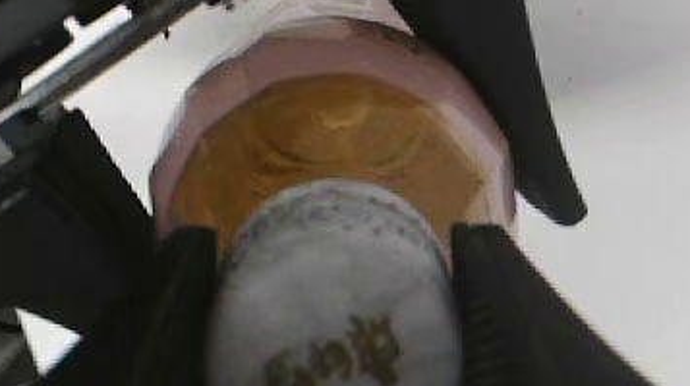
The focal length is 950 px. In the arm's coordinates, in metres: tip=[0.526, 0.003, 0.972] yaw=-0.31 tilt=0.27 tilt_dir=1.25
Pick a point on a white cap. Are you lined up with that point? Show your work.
White cap: pixel (333, 332)
Going straight down, the gripper lands at: (337, 302)
Gap right in the picture ≈ -0.002 m
Gap up in the picture ≈ 0.005 m, ignoring height (the point only appears below the landing spot because of the viewpoint)
Picture right, in the arm's axes = (cos(yaw), sin(yaw)) = (cos(-0.31), sin(-0.31)) = (0.952, -0.305)
Picture up, in the arm's axes = (-sin(yaw), cos(yaw)) = (0.305, 0.952)
Move = gap right × picture right + gap up × picture up = -0.002 × (0.952, -0.305) + 0.005 × (0.305, 0.952) = (0.000, 0.005) m
Goal = tip + move = (0.526, 0.003) + (0.000, 0.005) = (0.526, 0.008) m
Length of the move = √(0.000² + 0.005²) = 0.005 m
Lined up (within 0.02 m)? 0.005 < 0.02, so yes
